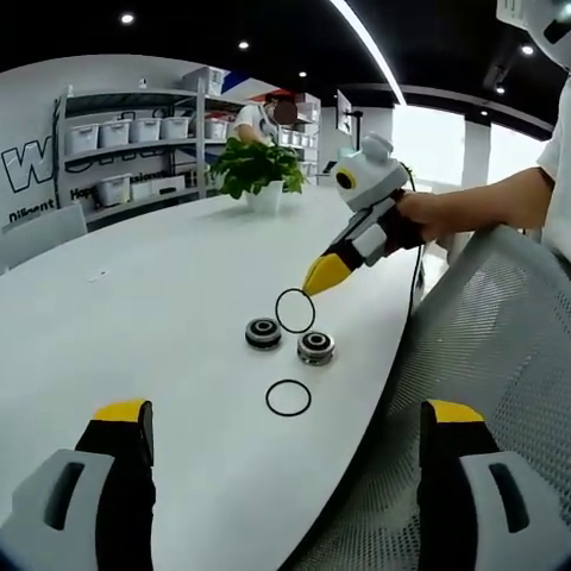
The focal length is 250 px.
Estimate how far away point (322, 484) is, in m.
0.151
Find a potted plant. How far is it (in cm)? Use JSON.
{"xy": [256, 167], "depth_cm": 82.4}
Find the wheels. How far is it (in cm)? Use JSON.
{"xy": [263, 334], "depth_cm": 28.4}
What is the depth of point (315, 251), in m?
0.578
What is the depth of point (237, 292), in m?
0.404
